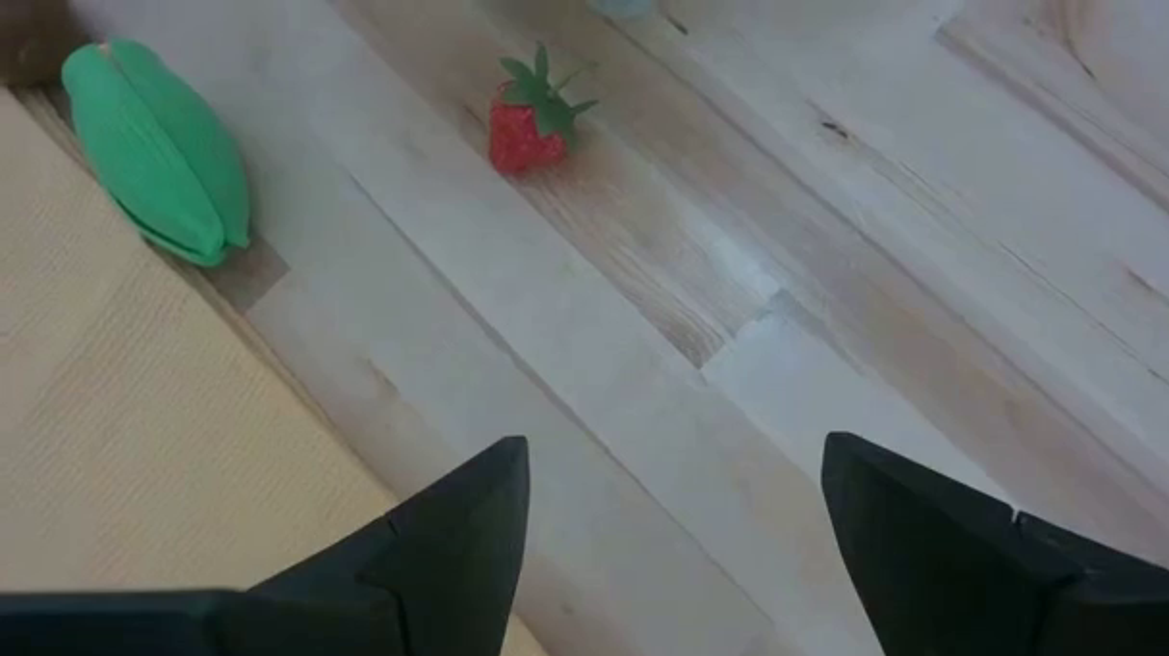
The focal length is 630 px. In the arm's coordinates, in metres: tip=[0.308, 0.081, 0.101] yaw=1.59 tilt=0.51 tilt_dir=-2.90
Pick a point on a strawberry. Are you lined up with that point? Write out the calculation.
Strawberry: pixel (532, 135)
Where the gripper would land: (689, 445)
Error right in the picture ≈ -0.055 m
Error up in the picture ≈ 0.111 m
Picture right, in the arm's axes = (cos(yaw), sin(yaw)) = (cos(1.59), sin(1.59)) = (-0.019, 1.000)
Picture up, in the arm's axes = (-sin(yaw), cos(yaw)) = (-1.000, -0.019)
Move = error right × picture right + error up × picture up = -0.055 × (-0.019, 1.000) + 0.111 × (-1.000, -0.019) = (-0.110, -0.057) m
New position = tip + move = (0.308, 0.081) + (-0.110, -0.057) = (0.198, 0.024) m
Distance to move = √((-0.110)² + (-0.057)²) = 0.124 m
Lined up (within 0.02 m)? 0.124 ≥ 0.02, so no
